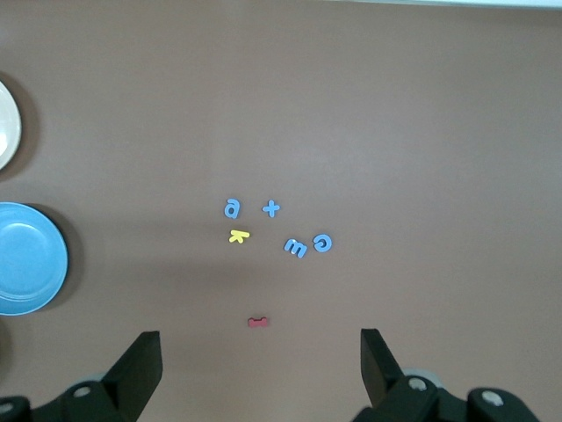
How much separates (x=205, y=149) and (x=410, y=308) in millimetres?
468

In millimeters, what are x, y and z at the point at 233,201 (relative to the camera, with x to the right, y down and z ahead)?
(-88, -19, 600)

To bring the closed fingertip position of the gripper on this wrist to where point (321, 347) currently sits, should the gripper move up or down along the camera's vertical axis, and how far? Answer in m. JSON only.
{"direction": "down", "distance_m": 0.190}

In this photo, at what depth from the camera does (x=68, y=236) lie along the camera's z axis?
23.75 inches

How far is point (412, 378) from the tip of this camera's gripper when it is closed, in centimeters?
7.9

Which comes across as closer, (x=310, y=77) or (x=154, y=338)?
(x=154, y=338)

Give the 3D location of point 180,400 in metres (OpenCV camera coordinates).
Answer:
(-0.191, 0.351, 0.630)

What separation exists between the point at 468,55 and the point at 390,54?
0.138 meters

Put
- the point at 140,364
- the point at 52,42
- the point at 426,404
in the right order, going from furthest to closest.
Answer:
the point at 52,42 → the point at 140,364 → the point at 426,404

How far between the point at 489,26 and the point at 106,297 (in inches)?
32.68

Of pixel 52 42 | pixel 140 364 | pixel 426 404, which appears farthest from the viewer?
pixel 52 42

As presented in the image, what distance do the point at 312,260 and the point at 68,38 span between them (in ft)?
1.879

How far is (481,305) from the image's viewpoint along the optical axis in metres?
0.624

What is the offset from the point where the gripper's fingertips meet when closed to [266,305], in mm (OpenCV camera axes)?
(-19, 109, 454)

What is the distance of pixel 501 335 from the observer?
62.9cm

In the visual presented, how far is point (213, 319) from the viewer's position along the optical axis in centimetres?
61.9

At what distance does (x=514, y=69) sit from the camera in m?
0.591

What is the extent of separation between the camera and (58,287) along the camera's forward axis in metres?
0.585

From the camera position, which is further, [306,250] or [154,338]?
[306,250]

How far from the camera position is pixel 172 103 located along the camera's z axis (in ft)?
1.931

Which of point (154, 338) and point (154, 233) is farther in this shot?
point (154, 233)

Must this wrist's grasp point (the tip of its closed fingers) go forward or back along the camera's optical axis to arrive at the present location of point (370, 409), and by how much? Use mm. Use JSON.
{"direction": "back", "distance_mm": 79}

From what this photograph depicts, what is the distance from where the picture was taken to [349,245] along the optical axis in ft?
2.009

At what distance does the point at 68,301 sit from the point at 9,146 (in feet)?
0.940

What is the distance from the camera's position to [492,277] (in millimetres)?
620

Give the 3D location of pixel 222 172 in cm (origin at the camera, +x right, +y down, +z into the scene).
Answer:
(-10.6, -7.0, 59.9)

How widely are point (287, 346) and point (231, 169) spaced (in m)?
0.339
